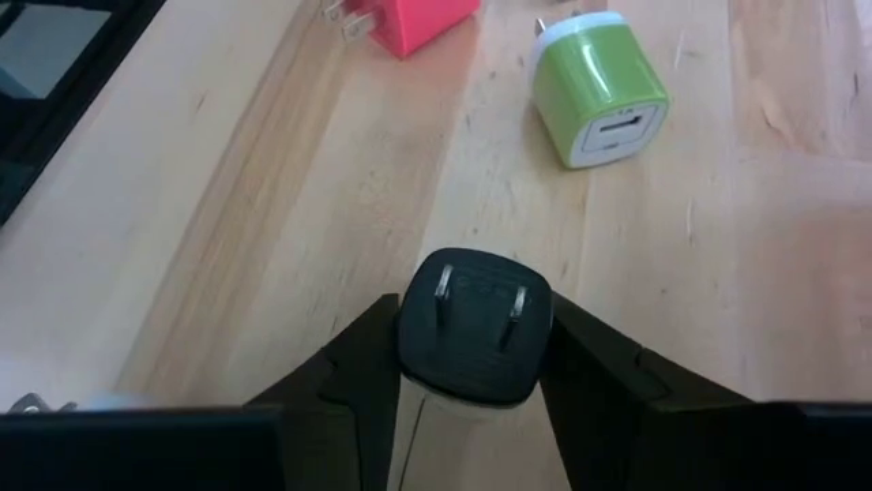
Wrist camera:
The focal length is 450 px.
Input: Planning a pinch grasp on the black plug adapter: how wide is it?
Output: approximately 29 mm
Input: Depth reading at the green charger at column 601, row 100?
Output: approximately 120 mm
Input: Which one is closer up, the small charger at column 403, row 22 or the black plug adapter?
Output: the black plug adapter
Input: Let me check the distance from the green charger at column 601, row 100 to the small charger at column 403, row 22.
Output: approximately 74 mm
